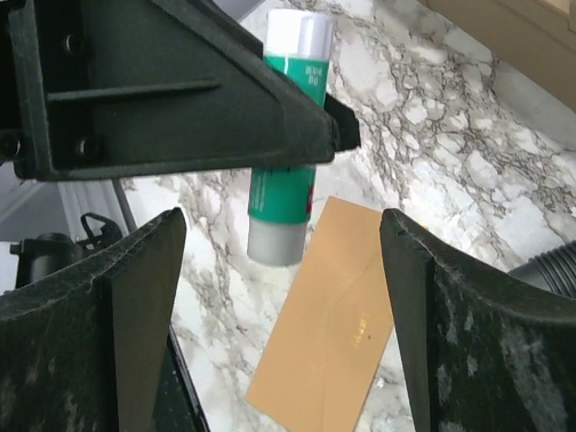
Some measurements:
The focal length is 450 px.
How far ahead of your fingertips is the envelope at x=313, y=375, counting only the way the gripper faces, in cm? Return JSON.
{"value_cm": 3.5}
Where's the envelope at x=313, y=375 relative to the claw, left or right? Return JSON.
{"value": "right"}
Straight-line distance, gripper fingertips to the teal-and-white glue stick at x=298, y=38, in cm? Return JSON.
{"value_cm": 6.0}
